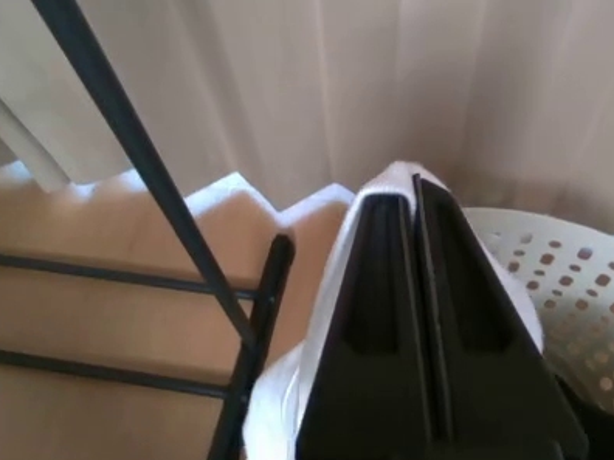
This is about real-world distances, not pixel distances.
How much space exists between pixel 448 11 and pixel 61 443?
2.644ft

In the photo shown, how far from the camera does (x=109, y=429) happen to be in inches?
31.67

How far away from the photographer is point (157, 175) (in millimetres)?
462

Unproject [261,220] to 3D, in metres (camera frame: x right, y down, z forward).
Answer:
(-0.082, -0.019, 0.987)

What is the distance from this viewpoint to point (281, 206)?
0.969 m

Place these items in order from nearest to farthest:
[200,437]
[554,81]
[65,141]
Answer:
[554,81] < [200,437] < [65,141]

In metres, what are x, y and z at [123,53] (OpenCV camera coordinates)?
(-0.251, -0.247, 0.737)

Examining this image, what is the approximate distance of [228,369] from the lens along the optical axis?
2.726ft

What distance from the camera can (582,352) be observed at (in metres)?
0.673

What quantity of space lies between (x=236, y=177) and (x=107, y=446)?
1.635ft

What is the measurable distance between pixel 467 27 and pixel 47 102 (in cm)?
66.2

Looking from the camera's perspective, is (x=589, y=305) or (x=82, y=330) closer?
(x=589, y=305)

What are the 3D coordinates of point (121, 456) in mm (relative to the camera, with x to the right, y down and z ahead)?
(-264, 328, 782)

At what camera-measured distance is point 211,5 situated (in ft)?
1.985

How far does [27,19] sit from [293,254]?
1.729 ft

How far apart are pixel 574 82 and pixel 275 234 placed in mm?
568

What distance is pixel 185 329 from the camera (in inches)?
34.57

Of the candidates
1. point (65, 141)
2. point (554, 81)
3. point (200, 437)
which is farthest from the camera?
point (65, 141)

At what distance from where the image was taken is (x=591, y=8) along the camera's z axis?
1.650 feet

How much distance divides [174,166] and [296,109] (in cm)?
27.3

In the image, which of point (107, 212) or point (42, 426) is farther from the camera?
point (107, 212)

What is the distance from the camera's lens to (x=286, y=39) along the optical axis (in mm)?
678

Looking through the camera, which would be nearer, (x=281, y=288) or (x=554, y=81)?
(x=554, y=81)
